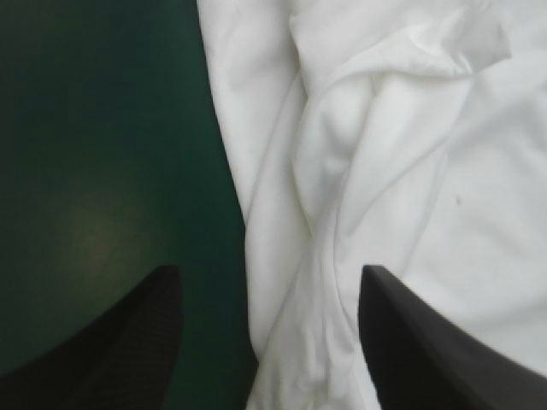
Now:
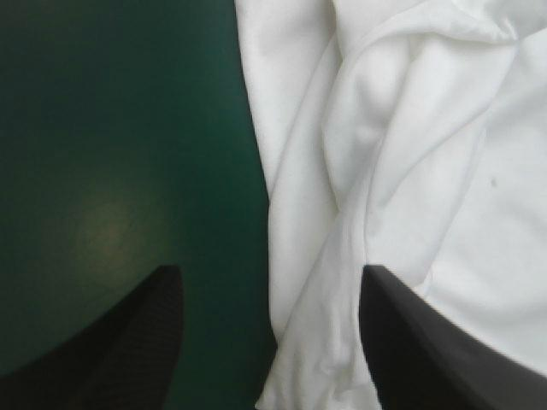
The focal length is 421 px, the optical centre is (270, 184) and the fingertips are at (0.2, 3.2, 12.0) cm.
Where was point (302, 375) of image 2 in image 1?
[282, 391]
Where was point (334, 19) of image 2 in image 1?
[298, 60]
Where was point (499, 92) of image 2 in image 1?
[458, 120]
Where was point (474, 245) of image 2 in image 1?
[442, 259]
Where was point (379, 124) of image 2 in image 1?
[345, 156]
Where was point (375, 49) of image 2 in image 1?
[338, 87]
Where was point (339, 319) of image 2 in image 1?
[313, 339]
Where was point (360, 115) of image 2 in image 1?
[327, 149]
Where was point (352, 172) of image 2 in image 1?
[322, 200]
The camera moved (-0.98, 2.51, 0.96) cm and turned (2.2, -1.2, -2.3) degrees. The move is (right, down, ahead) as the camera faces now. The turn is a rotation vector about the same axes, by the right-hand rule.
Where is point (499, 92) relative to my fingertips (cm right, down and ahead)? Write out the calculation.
Match in image 1: (458, 120)
Lens distortion: small
With the camera's turn undone = (458, 120) rotated by (-2.2, 1.2, 2.3) degrees = (470, 144)
Disparity in y = 144 - 92 = 52 px
Pixels from centre = 144 - 184 = -40 px
Depth = (focal length * move down - pixels from centre * move ahead) / disparity = (421 * 2.51 - (-40) * 0.96) / 52 = (1056.71 - (-38.4)) / 52 = 1095.11 / 52 = 21.1 cm
Right of the camera: about 11.3 cm
Down from the camera: about -4.5 cm
Offset = (right, down, depth) - fingertips = (11.3, -4.5, 21.1) - (0.2, 3.2, 12.0) = (11.1, -7.7, 9.1) cm
If I closed now, would that point be between the fingertips? no
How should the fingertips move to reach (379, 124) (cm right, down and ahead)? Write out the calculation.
Match in image 1: (345, 156)
Lens distortion: small
With the camera's turn undone = (345, 156) rotated by (-2.2, 1.2, 2.3) degrees = (355, 175)
Disparity in y = 175 - 124 = 51 px
Pixels from centre = 175 - 184 = -9 px
Depth = (focal length * move down - pixels from centre * move ahead) / disparity = (421 * 2.51 - (-9) * 0.96) / 51 = (1056.71 - (-8.64)) / 51 = 1065.35 / 51 = 20.9 cm
Right of the camera = (x - centre x) * depth / focal length = (379 - 270) * 20.9 / 421 = 5.4 cm
Down from the camera = (y - centre y) * depth / focal length = (124 - 184) * 20.9 / 421 = -3.0 cm
Offset = (right, down, depth) - fingertips = (5.4, -3.0, 20.9) - (0.2, 3.2, 12.0) = (5.2, -6.2, 8.9) cm
If I closed now, would that point be between the fingertips? no
